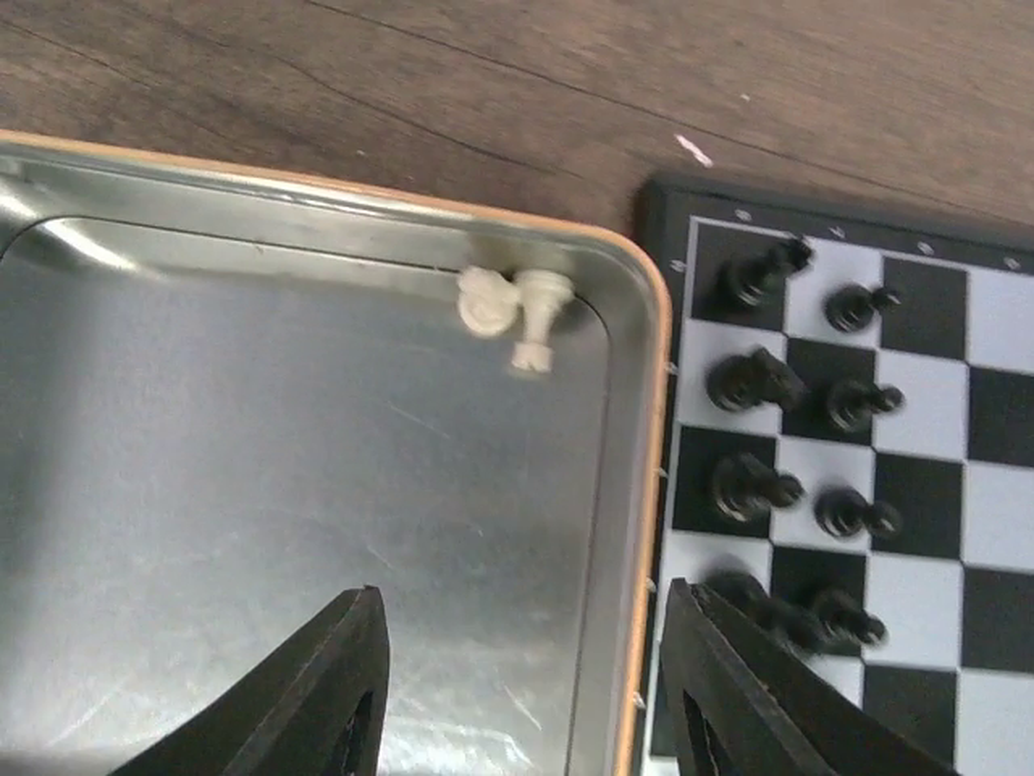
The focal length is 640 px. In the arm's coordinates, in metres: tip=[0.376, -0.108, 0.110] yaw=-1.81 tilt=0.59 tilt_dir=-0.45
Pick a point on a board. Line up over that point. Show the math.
Board: pixel (949, 586)
Spot straight below the gripper: (483, 554)
Offset right in the picture ≈ 0.142 m
Offset up in the picture ≈ -0.012 m
Picture right, in the arm's axes = (cos(yaw), sin(yaw)) = (cos(-1.81), sin(-1.81)) = (-0.237, -0.972)
Picture up, in the arm's axes = (-sin(yaw), cos(yaw)) = (0.972, -0.237)
Move = offset right × picture right + offset up × picture up = 0.142 × (-0.237, -0.972) + (-0.012) × (0.972, -0.237) = (-0.045, -0.135) m
Target = tip + move = (0.376, -0.108) + (-0.045, -0.135) = (0.331, -0.243) m
Distance to move = √((-0.045)² + (-0.135)²) = 0.142 m
Lined up already (within 0.02 m)? 0.142 ≥ 0.02, so no
